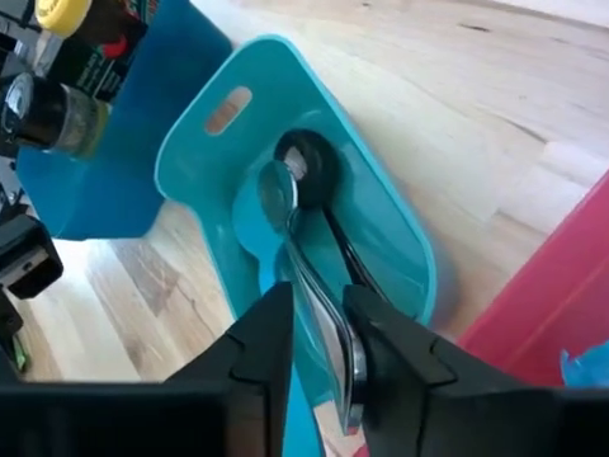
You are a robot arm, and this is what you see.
Q: For the silver spoon at (278, 196), the stationary target, which direction must the teal tray at (383, 217) be moved horizontally in the image?
A: right B: left
A: B
Q: Robot gripper question: is the black utensil at (311, 165) more than 0.3 metres from the fingertips in a straight line?
A: Yes B: No
A: B
